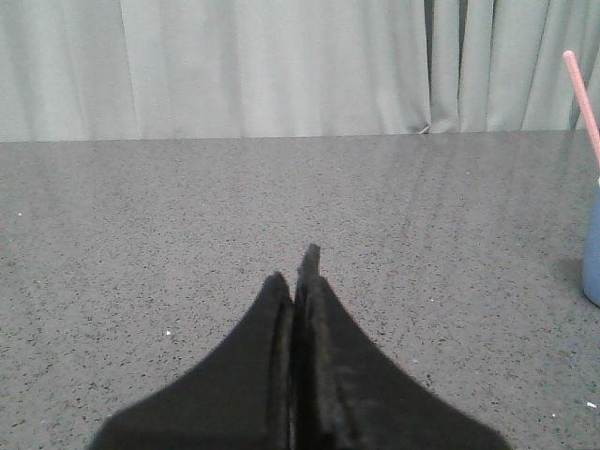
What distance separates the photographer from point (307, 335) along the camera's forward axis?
0.093 meters

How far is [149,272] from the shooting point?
452 mm

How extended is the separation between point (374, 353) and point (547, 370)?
0.323 metres

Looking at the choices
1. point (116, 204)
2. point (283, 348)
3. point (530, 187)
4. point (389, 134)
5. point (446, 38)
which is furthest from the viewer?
point (389, 134)

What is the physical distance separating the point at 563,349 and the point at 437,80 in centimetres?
56.8

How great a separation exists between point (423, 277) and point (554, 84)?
1.993ft

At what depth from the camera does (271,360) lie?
0.241ft

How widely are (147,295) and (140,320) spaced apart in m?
0.034

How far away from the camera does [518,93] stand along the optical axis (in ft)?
2.765

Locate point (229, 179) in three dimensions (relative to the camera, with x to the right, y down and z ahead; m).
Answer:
(-0.103, -0.036, 0.663)

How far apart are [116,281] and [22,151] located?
0.472 metres

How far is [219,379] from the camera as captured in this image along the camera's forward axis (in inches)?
2.61

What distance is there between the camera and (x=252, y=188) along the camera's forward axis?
633mm

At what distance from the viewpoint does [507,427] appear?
29.4 cm

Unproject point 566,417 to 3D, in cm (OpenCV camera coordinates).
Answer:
(17.3, 13.9, 30.1)

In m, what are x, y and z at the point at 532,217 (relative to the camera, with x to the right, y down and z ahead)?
(0.278, 0.015, 0.557)

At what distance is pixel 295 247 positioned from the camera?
1.611 ft

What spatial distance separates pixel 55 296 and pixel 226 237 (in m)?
0.173

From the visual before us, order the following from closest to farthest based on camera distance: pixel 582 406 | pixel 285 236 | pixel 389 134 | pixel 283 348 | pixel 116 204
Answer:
pixel 283 348 → pixel 582 406 → pixel 285 236 → pixel 116 204 → pixel 389 134

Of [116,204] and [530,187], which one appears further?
[530,187]

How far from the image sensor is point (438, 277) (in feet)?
1.447

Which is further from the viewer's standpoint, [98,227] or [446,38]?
[446,38]
